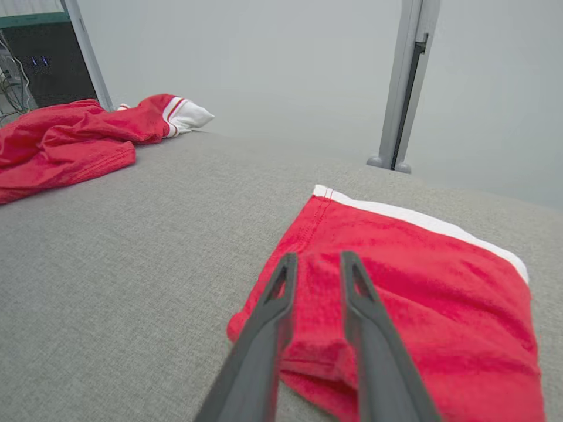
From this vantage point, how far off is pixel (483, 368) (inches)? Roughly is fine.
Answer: 4 inches, roughly.
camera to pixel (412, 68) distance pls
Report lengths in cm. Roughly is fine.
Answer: The depth is 61 centimeters.
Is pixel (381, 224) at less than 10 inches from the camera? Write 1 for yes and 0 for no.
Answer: 1
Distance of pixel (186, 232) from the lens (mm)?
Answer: The depth is 267 millimeters.
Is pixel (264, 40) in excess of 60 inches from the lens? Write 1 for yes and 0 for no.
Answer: 0
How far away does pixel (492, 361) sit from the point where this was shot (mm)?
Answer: Its depth is about 106 millimeters.
